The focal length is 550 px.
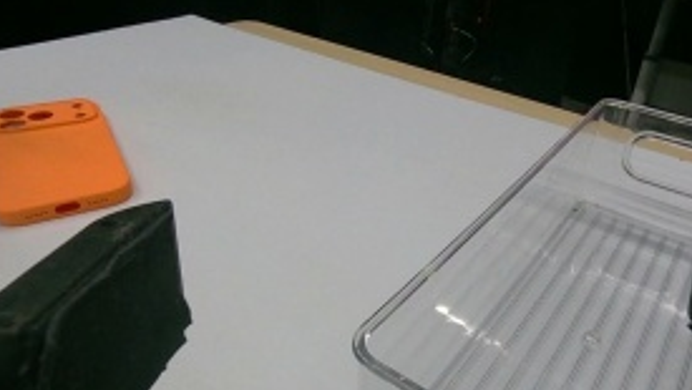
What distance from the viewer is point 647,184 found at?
0.326 meters

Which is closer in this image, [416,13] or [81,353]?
[81,353]

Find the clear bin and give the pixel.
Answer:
(585, 313)

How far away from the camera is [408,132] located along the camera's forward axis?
0.445 m

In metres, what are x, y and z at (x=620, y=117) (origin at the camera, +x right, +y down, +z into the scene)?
(0.167, -0.047, 0.320)

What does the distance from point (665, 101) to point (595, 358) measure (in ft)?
5.143

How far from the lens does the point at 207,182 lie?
0.371 m

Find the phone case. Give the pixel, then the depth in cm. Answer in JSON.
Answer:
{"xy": [54, 157], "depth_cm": 36.9}

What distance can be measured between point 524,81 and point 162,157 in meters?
1.735

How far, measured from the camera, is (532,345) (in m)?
0.251

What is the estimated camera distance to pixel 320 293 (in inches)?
11.08

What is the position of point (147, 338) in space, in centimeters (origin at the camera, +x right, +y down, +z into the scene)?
(-2.7, 2.0, 7.8)

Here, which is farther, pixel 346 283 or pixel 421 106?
pixel 421 106

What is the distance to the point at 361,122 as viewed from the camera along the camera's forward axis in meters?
0.461

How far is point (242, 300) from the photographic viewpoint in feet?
0.906

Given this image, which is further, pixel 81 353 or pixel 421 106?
pixel 421 106

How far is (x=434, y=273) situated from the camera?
18.1 centimetres

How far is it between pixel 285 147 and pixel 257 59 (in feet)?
0.673

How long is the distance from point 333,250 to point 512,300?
10.2 centimetres
